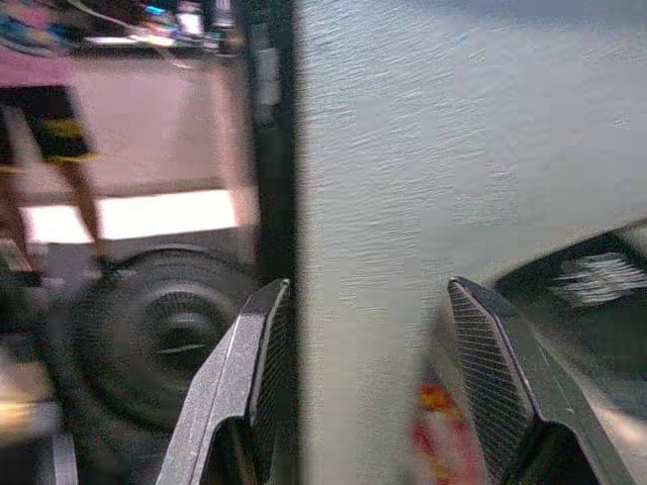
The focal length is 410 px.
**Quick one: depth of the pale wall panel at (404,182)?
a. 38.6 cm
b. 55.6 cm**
a.

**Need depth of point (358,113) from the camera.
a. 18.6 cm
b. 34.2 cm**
b.

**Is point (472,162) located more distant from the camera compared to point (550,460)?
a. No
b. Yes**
b.

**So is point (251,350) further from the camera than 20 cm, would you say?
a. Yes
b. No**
b.

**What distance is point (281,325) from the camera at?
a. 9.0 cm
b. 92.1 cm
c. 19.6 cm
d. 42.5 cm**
a.

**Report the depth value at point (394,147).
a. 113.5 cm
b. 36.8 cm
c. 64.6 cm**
b.

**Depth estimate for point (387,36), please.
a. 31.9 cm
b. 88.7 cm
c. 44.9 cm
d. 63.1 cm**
a.

